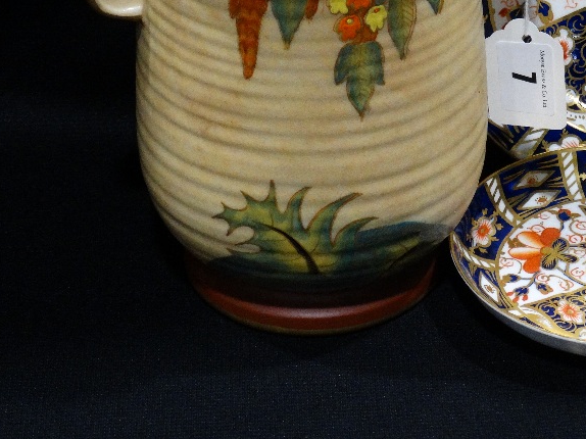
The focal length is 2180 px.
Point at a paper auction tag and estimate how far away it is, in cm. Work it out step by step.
Location: (526, 78)
Edge pixels: (510, 21), (539, 127)
Size in pixels = sqrt((539 - 510)^2 + (127 - 21)^2) = 110 px
Physical size: about 5.4 cm
Distance = focal length * physical size / size in pixels = 2180 * 5.4 / 110 = 107.0 cm
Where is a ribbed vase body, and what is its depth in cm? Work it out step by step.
Location: (311, 106)
Edge pixels: (140, 134), (483, 79)
Size in pixels = sqrt((483 - 140)^2 + (134 - 79)^2) = 347 px
Physical size: about 15.5 cm
Distance = focal length * physical size / size in pixels = 2180 * 15.5 / 347 = 97.4 cm
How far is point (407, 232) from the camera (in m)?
1.012
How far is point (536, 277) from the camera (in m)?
1.078
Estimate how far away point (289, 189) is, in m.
0.977
